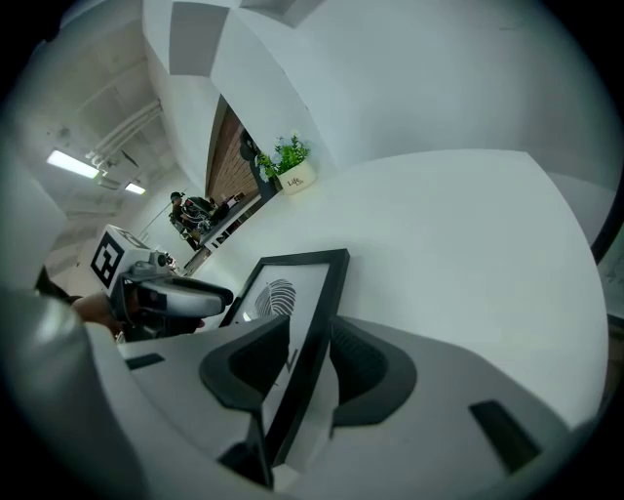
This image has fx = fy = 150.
In this image, the depth of the point at (268,202) is roughly 0.596 m.
The point at (324,277) is at a depth of 0.154 m.
The distance between the camera and the point at (412,264) comes out to 0.121 m.
The vector from the point at (412,264) to the point at (324,277) has a length of 0.089 m.
Between the point at (398,305) and the point at (268,202), the distance is 0.598 m.
